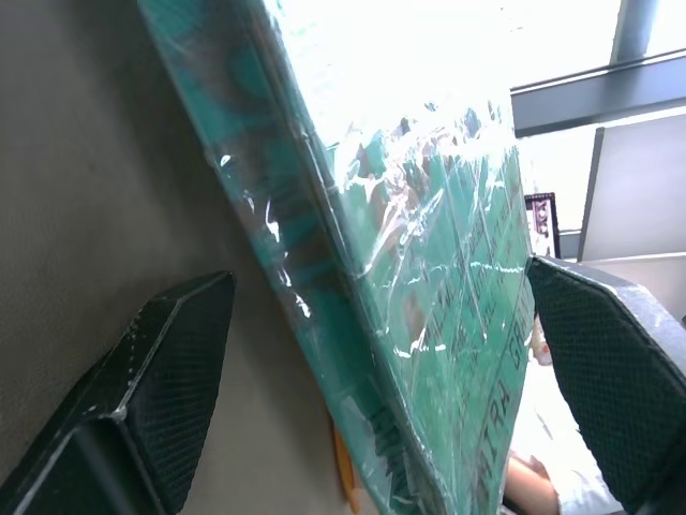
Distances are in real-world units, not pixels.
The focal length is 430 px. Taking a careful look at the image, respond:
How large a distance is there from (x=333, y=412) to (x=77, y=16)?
0.093 meters

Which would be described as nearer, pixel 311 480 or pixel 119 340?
pixel 119 340

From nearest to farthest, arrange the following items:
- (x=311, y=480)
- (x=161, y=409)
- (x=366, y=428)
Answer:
(x=161, y=409), (x=366, y=428), (x=311, y=480)

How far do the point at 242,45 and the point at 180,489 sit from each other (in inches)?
2.95

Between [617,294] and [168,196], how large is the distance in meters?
0.091

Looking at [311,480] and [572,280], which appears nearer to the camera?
[572,280]

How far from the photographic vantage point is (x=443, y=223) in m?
0.119

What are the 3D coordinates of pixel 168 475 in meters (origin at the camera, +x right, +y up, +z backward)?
(-0.028, -0.035, -0.067)

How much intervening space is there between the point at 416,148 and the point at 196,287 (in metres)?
0.064

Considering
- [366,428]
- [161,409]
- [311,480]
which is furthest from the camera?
[311,480]

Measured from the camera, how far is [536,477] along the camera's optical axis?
2.840 ft

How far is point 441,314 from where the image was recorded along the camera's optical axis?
110 millimetres

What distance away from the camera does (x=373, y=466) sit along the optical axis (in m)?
0.094

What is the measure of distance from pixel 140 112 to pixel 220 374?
59 millimetres

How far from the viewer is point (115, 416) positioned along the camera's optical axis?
0.058 metres

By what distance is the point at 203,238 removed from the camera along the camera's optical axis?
102mm

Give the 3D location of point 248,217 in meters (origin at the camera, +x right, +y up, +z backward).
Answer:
(-0.017, 0.008, -0.076)

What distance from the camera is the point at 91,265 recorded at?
0.077 metres

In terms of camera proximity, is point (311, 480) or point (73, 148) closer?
point (73, 148)

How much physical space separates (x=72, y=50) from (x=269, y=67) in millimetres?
41

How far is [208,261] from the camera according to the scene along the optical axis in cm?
10.3

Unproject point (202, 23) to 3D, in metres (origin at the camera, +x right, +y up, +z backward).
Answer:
(-0.023, 0.038, -0.068)

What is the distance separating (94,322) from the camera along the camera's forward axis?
0.076 m
